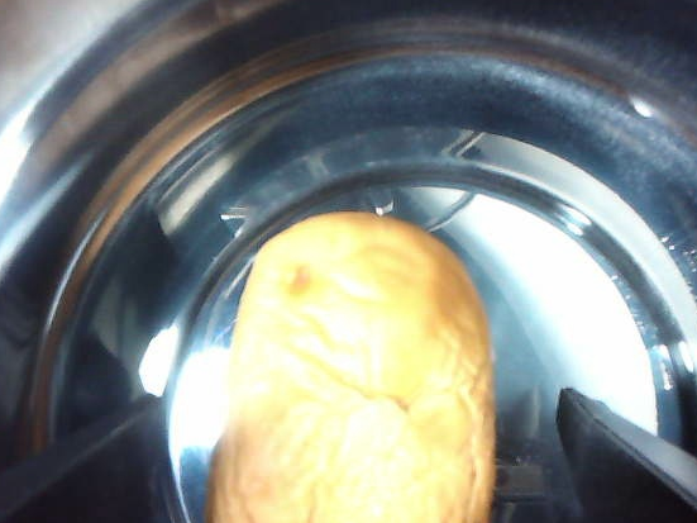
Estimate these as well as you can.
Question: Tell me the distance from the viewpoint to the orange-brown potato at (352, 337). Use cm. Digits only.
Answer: 9.0

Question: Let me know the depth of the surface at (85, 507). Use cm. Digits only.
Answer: 9.1

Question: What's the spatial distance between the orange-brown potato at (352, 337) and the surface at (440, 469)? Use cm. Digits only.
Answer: 2.4

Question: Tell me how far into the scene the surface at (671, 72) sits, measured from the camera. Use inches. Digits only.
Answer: 4.3

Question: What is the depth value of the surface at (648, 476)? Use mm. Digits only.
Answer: 88

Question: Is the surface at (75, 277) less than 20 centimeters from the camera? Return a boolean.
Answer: true

